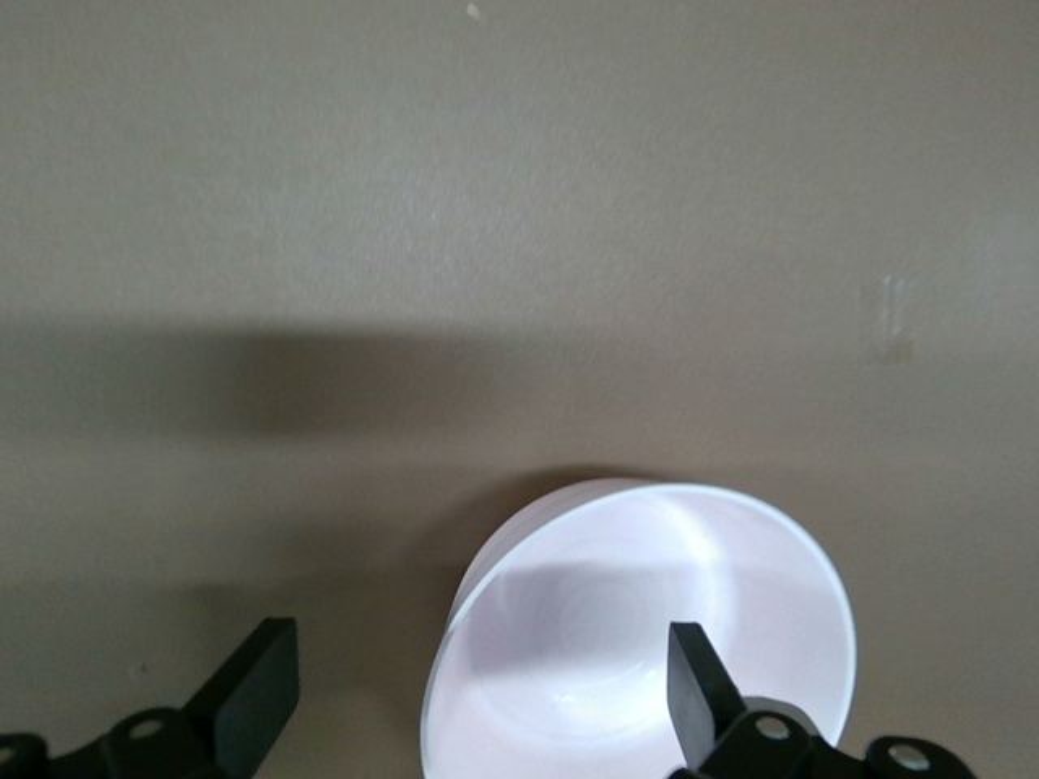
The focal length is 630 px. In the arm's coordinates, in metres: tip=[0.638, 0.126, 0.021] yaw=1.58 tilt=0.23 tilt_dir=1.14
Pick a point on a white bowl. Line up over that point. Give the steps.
White bowl: pixel (546, 688)
Where the gripper would land: (474, 596)
Error right in the picture: about 0.022 m
Error up in the picture: about -0.033 m
Picture right, in the arm's axes = (cos(yaw), sin(yaw)) = (cos(1.58), sin(1.58)) = (-0.009, 1.000)
Picture up, in the arm's axes = (-sin(yaw), cos(yaw)) = (-1.000, -0.009)
Move = error right * picture right + error up * picture up = 0.022 * (-0.009, 1.000) + (-0.033) * (-1.000, -0.009) = (0.033, 0.022) m
Goal = tip + move = (0.638, 0.126) + (0.033, 0.022) = (0.671, 0.148) m
Distance to move = sqrt(0.033^2 + 0.022^2) = 0.040 m
Already lined up (within 0.02 m)? 0.040 >= 0.02, so no
